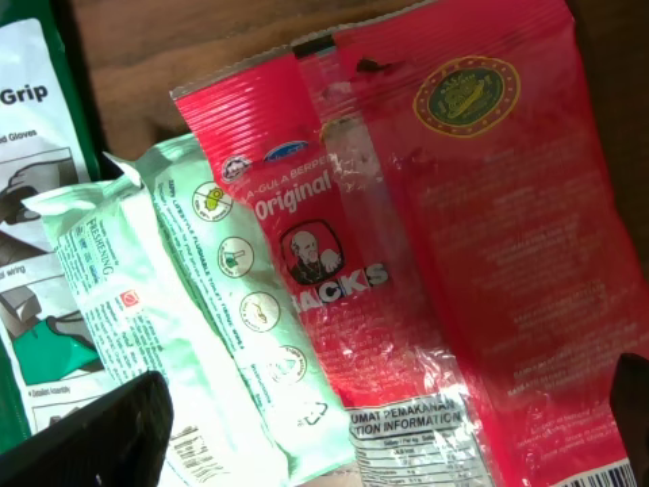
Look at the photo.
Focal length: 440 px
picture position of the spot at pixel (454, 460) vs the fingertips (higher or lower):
lower
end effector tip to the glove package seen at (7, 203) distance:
16.2 centimeters
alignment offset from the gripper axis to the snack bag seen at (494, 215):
3.0 centimeters to the right / 2.9 centimeters up
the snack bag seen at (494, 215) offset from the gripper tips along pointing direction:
3.8 centimeters
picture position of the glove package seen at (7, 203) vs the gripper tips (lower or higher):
higher
